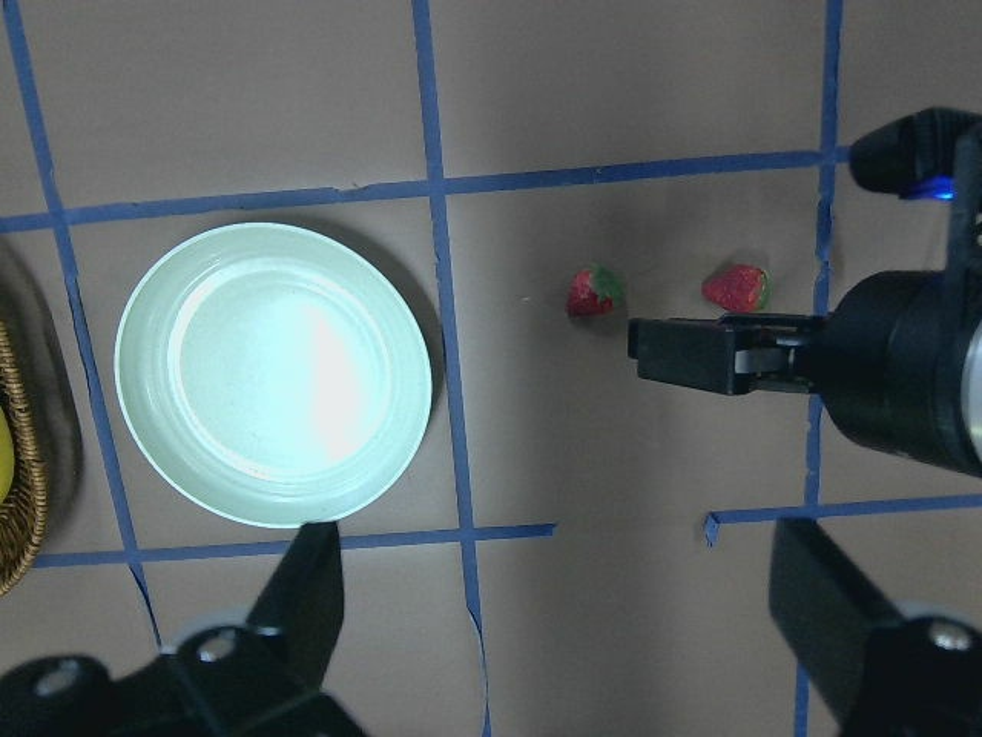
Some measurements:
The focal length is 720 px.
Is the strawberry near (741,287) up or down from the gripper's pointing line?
Up
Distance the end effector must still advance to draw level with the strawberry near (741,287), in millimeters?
284 millimeters
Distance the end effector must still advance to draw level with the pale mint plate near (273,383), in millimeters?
302 millimeters
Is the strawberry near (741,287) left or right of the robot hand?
Right
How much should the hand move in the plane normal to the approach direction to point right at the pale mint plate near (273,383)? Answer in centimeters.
16.7 centimeters left, then 3.6 centimeters down
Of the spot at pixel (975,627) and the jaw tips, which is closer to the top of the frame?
The jaw tips
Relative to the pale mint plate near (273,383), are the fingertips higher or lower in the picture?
Lower
